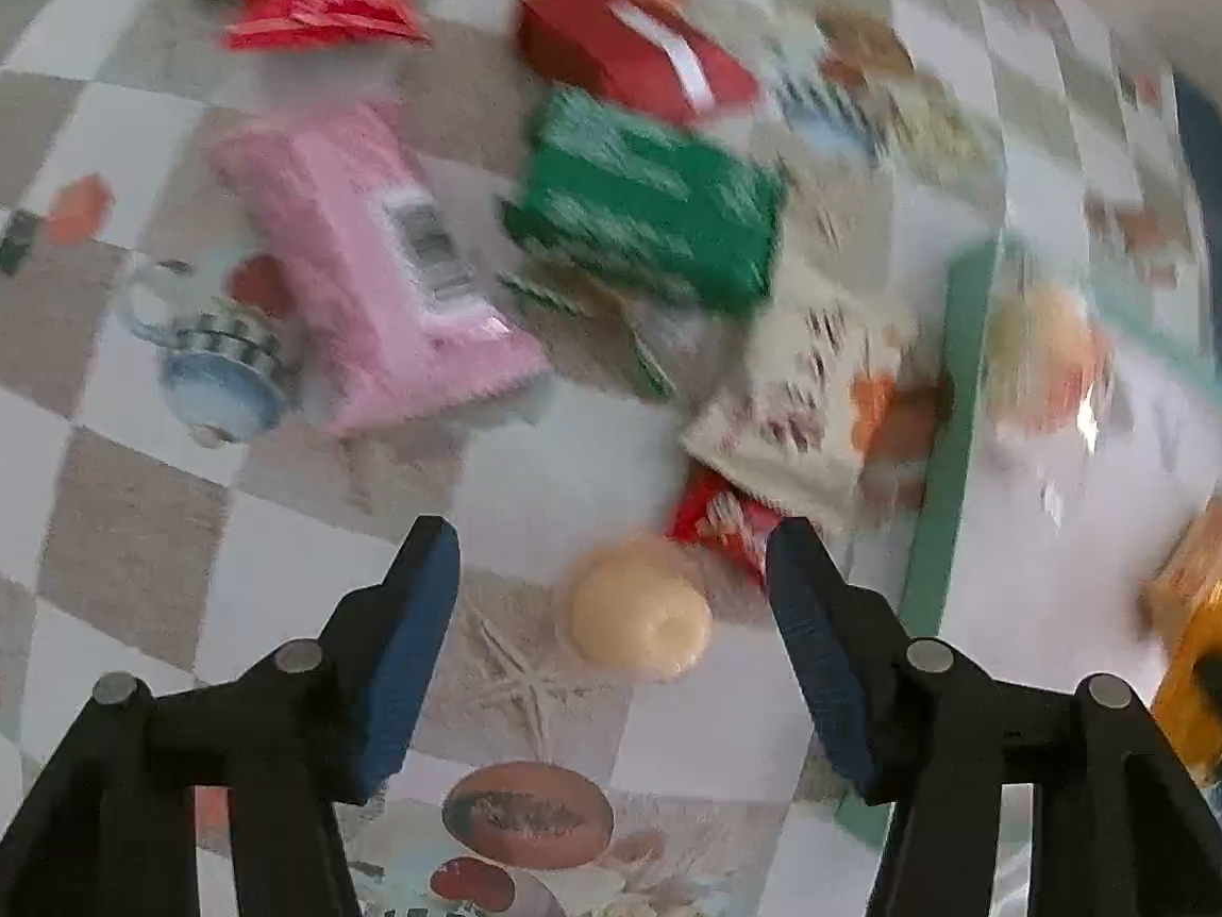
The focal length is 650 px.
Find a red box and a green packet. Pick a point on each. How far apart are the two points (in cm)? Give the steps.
Red box: pixel (584, 32), depth ≈ 19.1 cm
Green packet: pixel (624, 196), depth ≈ 16.6 cm
Offset in the image plane ≈ 6.4 cm
Depth offset = 19.1 - 16.6 = 2.5 cm
Straight-line distance = √(offset in the image plane² + depth offset²) = √(6.4² + 2.5²) = 6.9 cm
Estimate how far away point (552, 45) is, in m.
0.200
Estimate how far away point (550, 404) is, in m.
0.196
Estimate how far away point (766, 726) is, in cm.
18.6
